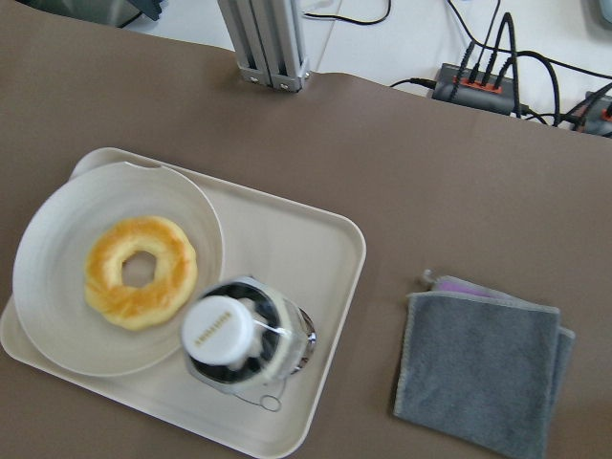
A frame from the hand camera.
### Which is the far one, point 478,89 or point 541,321?
point 478,89

### Can you tell how far point 42,74 is from the camera in millimeters? Just the number.
498

### Can the camera see the tray right now? Yes or no?
yes

